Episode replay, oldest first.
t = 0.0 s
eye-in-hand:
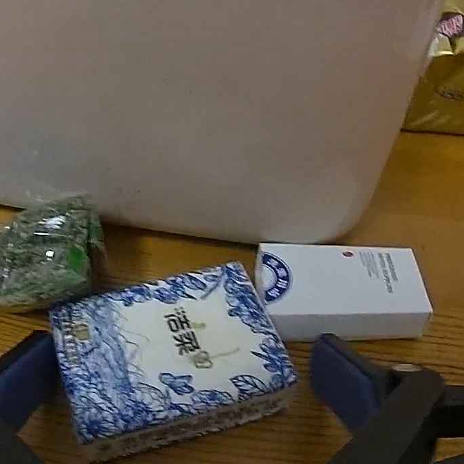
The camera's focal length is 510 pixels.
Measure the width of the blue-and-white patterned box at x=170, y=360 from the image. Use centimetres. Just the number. 6.3
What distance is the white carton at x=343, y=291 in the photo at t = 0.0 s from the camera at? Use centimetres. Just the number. 16.4
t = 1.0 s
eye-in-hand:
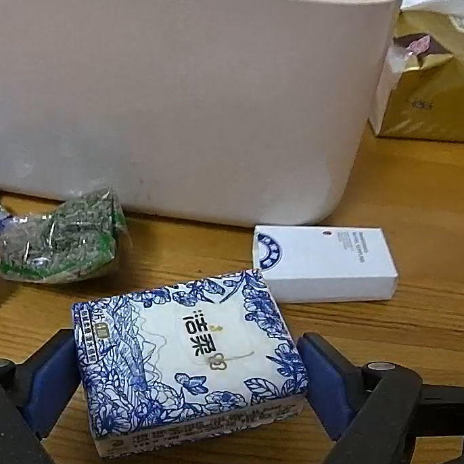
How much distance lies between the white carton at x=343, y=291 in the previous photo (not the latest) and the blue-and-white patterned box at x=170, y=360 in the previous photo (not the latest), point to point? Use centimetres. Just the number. 6.5
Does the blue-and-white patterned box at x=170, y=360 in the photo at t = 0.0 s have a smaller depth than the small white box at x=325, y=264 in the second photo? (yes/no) yes
